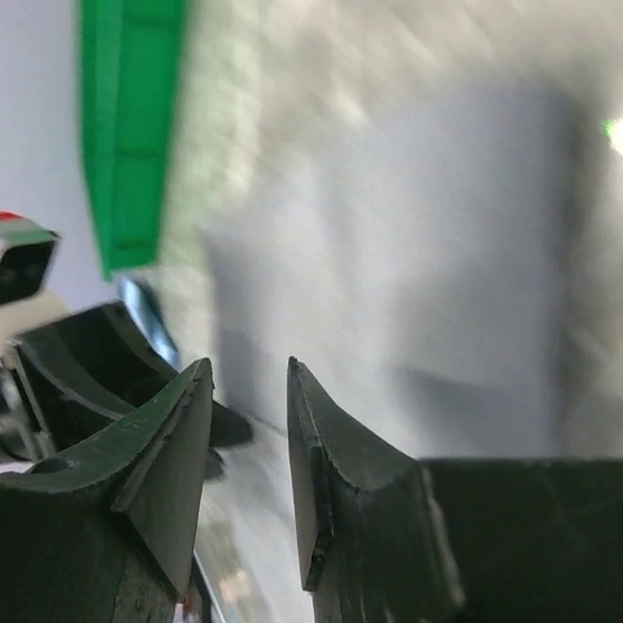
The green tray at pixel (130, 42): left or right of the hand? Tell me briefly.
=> To reach the green tray at pixel (130, 42), the hand has to go left.
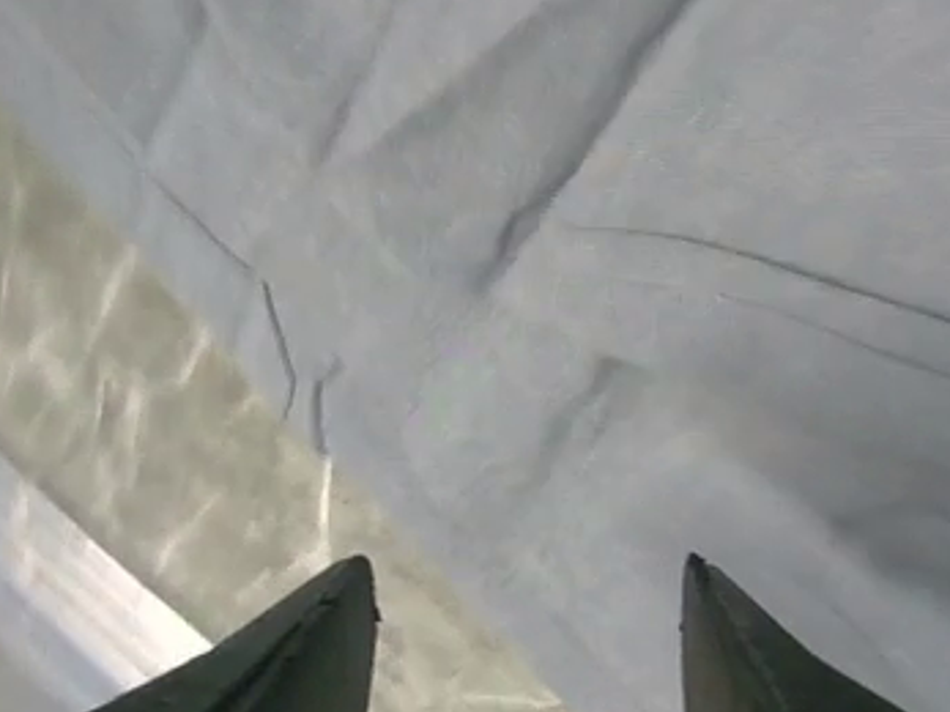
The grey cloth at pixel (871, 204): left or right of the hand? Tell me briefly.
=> To reach the grey cloth at pixel (871, 204), the hand has to go right.
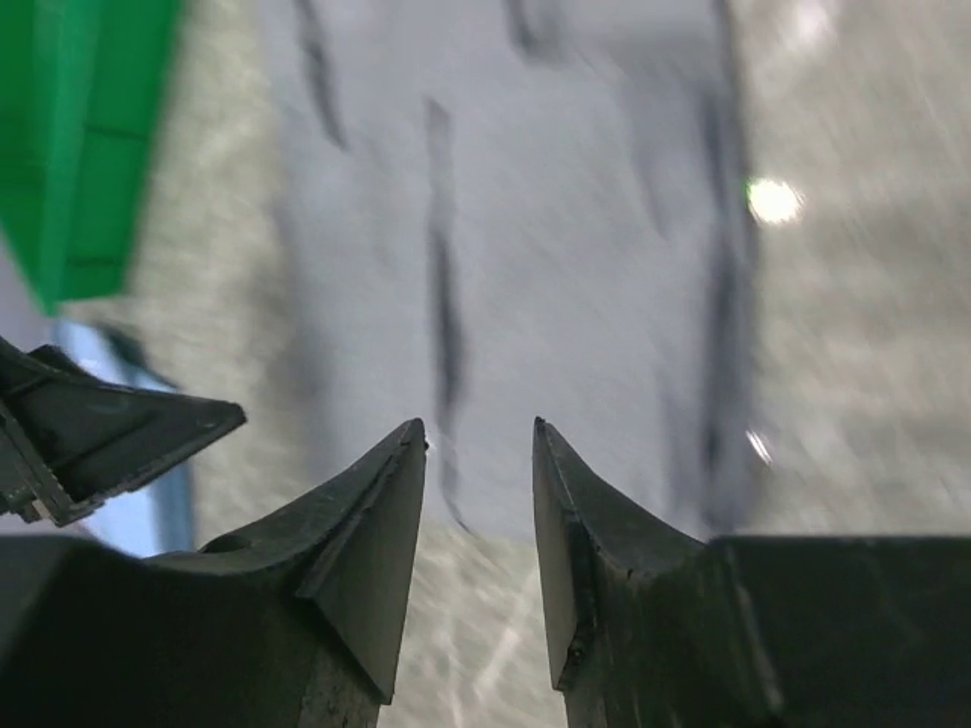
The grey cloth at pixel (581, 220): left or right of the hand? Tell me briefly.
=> To reach the grey cloth at pixel (581, 220), the hand has to go right.
